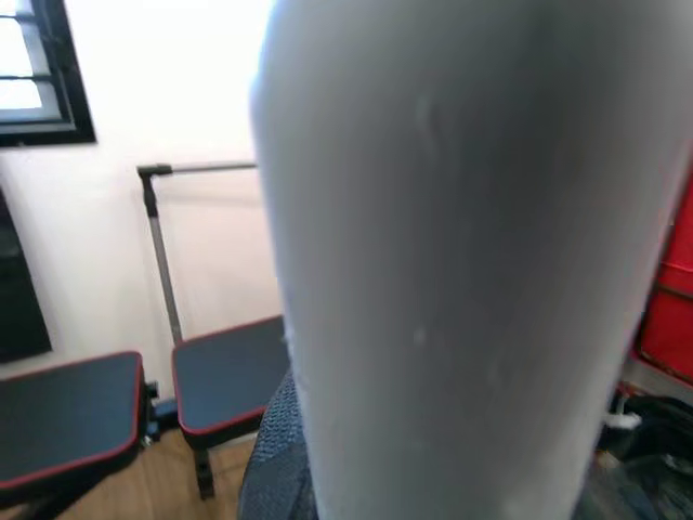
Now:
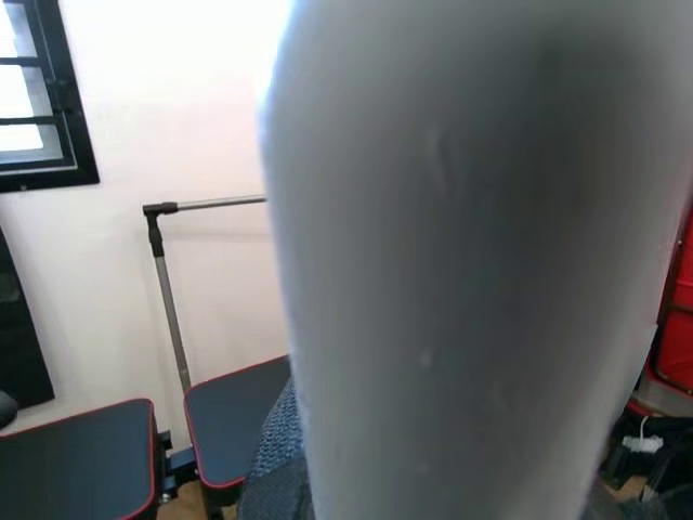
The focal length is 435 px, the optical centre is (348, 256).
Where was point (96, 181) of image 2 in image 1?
[93, 140]
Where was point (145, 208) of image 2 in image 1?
[140, 169]
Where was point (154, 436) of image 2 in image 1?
[141, 385]
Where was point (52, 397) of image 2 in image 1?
[48, 346]
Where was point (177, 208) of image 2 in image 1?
[171, 170]
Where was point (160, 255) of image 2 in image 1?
[154, 215]
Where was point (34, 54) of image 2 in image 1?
[30, 11]
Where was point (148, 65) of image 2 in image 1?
[144, 26]
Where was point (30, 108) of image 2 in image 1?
[29, 65]
